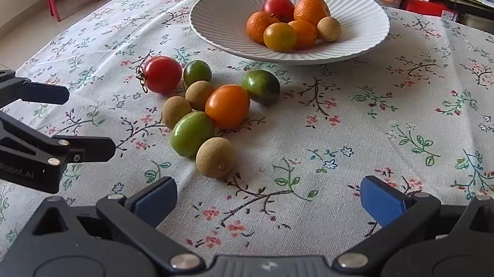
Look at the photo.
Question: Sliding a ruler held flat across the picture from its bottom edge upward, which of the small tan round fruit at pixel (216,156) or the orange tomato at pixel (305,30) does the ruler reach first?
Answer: the small tan round fruit

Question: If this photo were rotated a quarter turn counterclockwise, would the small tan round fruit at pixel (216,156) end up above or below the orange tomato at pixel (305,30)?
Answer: below

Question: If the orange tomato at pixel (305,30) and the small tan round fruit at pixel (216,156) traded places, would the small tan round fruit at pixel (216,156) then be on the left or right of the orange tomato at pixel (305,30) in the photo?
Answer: right

